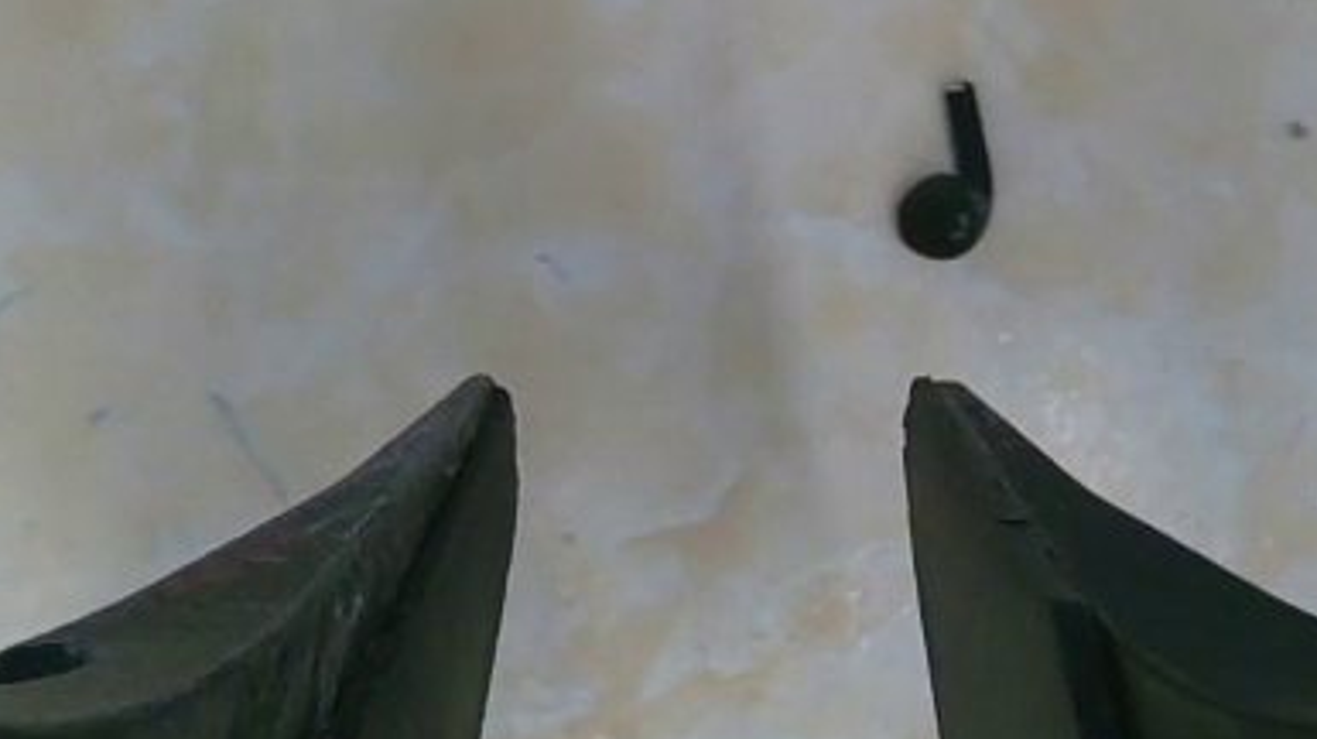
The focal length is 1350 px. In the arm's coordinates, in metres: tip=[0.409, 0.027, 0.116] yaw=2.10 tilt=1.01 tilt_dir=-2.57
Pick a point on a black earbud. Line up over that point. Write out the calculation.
Black earbud: at (945, 210)
Going straight down, the gripper lands at: (752, 401)
Error right in the picture ≈ 0.035 m
Error up in the picture ≈ 0.035 m
Picture right, in the arm's axes = (cos(yaw), sin(yaw)) = (cos(2.10), sin(2.10)) = (-0.505, 0.863)
Picture up, in the arm's axes = (-sin(yaw), cos(yaw)) = (-0.863, -0.505)
Move = error right × picture right + error up × picture up = 0.035 × (-0.505, 0.863) + 0.035 × (-0.863, -0.505) = (-0.048, 0.013) m
New position = tip + move = (0.409, 0.027) + (-0.048, 0.013) = (0.361, 0.040) m
Distance to move = √((-0.048)² + 0.013²) = 0.050 m
Lined up to begin with (within 0.02 m)? 0.050 ≥ 0.02, so no
